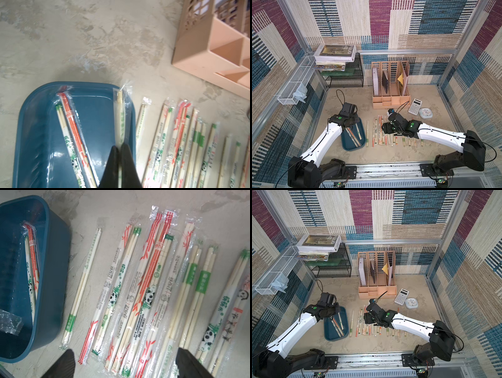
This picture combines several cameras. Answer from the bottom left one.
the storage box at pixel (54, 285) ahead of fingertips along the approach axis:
14.4 cm
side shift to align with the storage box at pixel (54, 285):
left: 11.9 cm
